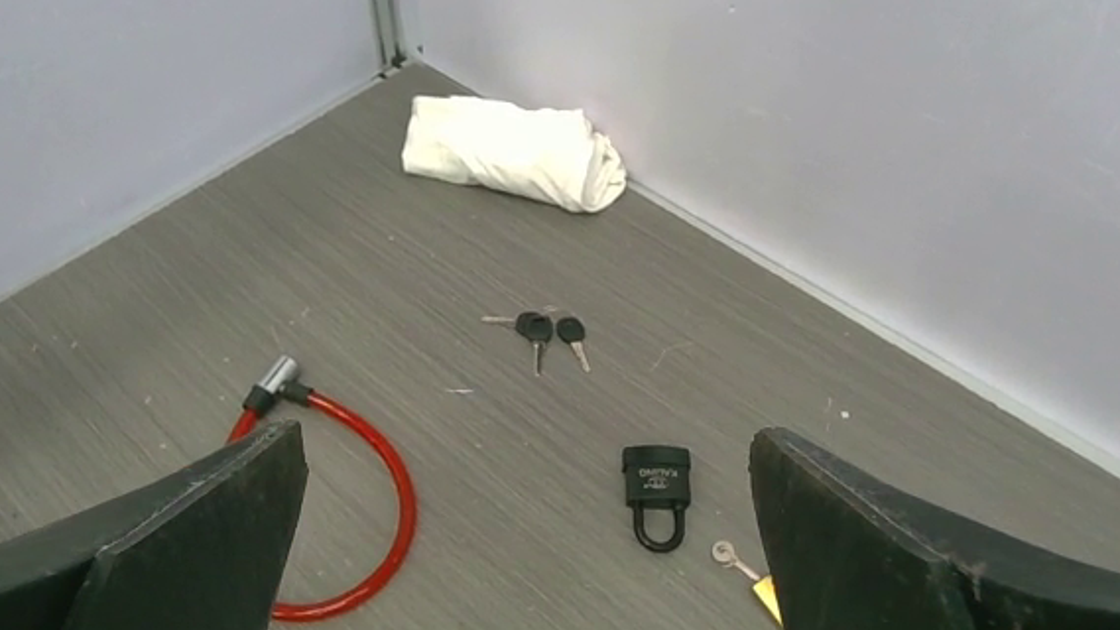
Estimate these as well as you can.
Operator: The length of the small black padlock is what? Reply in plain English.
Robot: Approximately 88 millimeters.
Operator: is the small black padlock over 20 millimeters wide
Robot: Yes.
